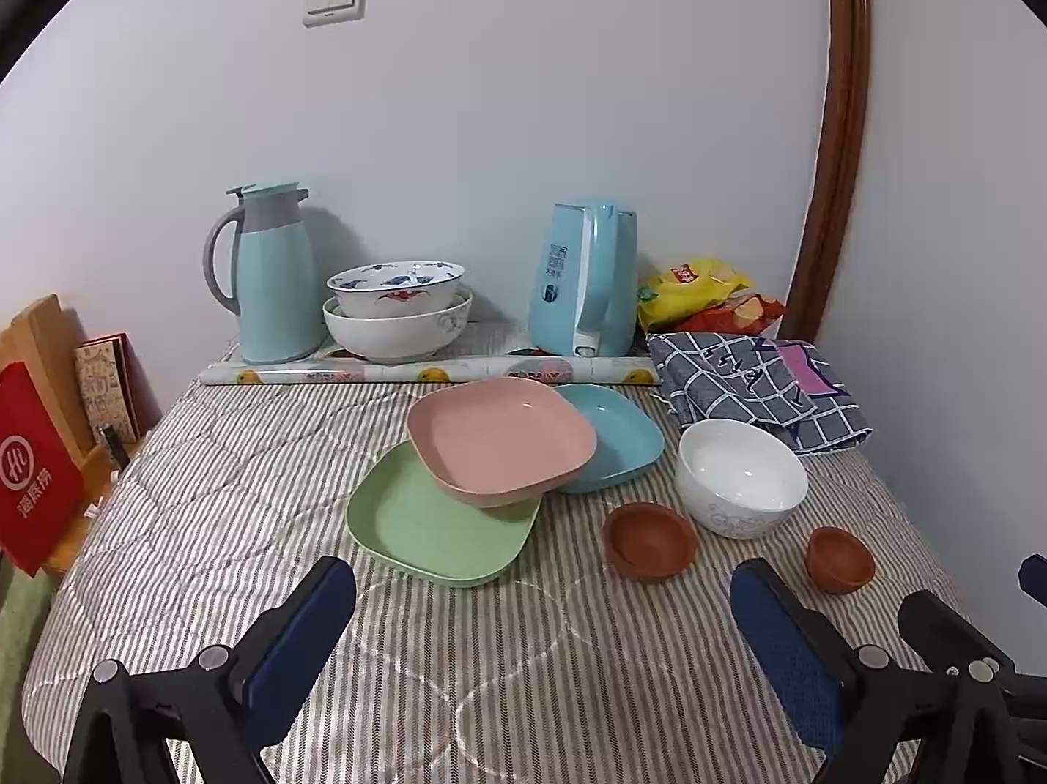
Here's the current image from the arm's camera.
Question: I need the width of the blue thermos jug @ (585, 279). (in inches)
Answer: I'd estimate 5.1 inches.

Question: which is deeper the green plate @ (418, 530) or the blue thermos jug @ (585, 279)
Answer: I'd go with the blue thermos jug.

